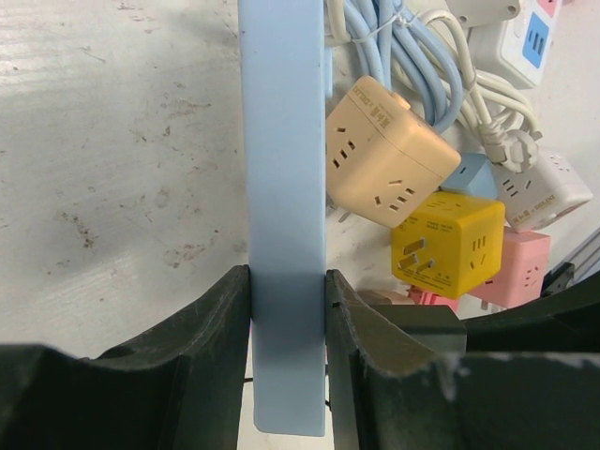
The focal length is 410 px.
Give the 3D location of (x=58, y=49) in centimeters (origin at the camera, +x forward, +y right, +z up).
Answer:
(16.4, -9.8, 7.1)

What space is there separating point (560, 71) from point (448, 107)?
0.260 metres

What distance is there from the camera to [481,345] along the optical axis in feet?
0.558

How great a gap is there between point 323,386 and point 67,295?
125 mm

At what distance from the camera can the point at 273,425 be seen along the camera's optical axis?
0.494 feet

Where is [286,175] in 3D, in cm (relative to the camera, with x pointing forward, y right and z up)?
(13.1, -0.4, 1.6)

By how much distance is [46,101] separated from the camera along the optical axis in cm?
16.5

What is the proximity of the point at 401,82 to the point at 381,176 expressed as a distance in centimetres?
9.7

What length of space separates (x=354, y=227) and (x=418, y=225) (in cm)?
4.6

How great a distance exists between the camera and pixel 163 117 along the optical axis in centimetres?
19.5

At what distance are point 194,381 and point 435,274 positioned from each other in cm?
25.1

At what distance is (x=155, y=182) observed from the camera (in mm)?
199

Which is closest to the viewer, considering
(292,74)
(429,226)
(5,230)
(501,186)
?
(292,74)

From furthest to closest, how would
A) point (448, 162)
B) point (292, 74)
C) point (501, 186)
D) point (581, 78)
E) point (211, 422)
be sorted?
1. point (581, 78)
2. point (501, 186)
3. point (448, 162)
4. point (292, 74)
5. point (211, 422)

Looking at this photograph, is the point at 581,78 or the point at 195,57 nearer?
the point at 195,57

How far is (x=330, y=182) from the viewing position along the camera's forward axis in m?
0.215

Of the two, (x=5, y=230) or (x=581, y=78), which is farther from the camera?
(x=581, y=78)

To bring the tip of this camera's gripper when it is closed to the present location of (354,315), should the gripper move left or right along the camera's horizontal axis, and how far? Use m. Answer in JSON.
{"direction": "right", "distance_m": 0.017}

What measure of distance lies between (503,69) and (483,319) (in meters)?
0.229

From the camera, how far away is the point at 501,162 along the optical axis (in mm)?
321

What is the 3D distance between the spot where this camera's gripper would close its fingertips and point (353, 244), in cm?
14.9

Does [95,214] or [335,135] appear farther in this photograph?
[335,135]

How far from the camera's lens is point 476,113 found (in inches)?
12.23

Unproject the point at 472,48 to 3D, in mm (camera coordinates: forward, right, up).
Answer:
(312, 133, 137)

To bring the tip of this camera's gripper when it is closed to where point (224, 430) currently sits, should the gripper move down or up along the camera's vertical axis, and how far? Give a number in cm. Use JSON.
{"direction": "down", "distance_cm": 2.7}

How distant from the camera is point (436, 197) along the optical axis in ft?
1.018

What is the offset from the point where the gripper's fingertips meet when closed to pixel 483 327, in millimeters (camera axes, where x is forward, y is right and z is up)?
(19, 81, -24)
